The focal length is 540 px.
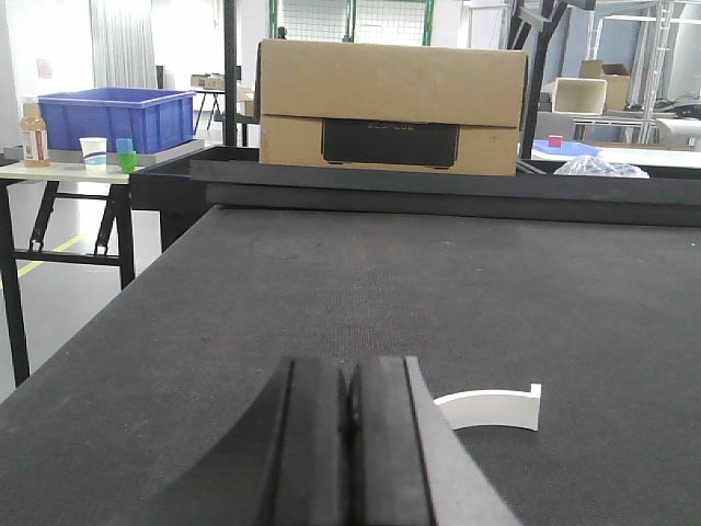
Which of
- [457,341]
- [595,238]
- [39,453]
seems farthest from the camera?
[595,238]

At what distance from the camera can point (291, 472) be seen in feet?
0.254

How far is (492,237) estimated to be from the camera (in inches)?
33.25

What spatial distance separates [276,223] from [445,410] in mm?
546

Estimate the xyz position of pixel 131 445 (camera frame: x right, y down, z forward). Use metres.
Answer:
(-0.133, 0.134, 0.353)

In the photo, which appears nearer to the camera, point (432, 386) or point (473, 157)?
point (432, 386)

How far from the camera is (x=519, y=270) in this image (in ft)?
2.327

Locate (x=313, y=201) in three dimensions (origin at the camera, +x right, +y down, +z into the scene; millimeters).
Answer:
(-42, -66, 950)

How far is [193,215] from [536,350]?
1.035 metres

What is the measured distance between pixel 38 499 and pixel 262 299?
0.994ft

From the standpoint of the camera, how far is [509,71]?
91.8 cm

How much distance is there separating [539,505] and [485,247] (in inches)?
20.12

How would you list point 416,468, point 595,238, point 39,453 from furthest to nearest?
point 595,238 > point 39,453 > point 416,468

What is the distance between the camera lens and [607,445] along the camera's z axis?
373 mm

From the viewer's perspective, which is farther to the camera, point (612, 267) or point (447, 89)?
point (447, 89)

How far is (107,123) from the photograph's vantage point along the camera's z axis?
4.785 feet

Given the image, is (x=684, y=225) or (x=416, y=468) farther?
(x=684, y=225)

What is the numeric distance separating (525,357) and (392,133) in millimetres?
544

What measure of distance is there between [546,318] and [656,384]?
0.129 metres

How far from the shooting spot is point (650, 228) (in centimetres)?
93.1

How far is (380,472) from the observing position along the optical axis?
7.7 cm

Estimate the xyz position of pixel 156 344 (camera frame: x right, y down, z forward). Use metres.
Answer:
(-0.161, 0.094, 0.482)

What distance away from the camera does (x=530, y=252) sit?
779 mm
